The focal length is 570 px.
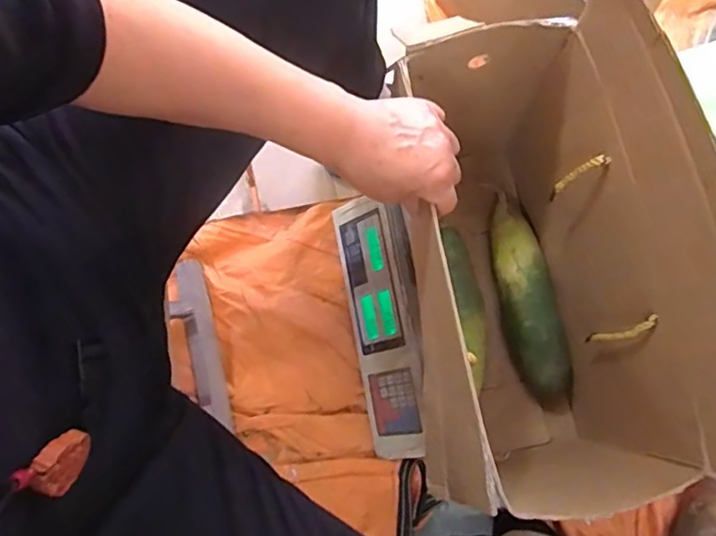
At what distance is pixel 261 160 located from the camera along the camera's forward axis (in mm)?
815

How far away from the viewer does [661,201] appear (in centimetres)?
41.3

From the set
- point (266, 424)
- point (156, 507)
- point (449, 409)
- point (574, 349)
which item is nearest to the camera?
point (156, 507)

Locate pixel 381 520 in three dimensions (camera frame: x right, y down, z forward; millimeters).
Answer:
(29, 308, 698)

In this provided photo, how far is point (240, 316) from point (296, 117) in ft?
1.492

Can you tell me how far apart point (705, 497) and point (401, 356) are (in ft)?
1.262

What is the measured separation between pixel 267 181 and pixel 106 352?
18.77 inches

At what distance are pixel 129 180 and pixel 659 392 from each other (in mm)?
442

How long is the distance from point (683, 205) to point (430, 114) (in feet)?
0.604

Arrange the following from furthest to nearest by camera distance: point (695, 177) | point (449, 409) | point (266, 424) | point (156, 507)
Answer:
point (266, 424) → point (449, 409) → point (156, 507) → point (695, 177)

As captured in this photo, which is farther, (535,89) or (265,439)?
(265,439)

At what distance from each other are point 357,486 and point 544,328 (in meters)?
0.308

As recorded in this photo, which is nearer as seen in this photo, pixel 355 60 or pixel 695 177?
pixel 695 177

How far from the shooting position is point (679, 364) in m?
0.422

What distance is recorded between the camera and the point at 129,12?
0.298 meters

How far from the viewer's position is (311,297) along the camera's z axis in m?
0.780

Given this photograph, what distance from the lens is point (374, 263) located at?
29.11 inches

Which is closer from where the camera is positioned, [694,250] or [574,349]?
[694,250]

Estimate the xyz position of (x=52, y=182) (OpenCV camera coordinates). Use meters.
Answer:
(-0.223, -0.063, 0.419)

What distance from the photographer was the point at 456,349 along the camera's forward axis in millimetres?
432

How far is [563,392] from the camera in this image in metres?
0.614

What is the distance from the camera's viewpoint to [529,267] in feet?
2.074

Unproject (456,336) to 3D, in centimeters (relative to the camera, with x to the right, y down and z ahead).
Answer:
(7.5, 5.2, 43.2)
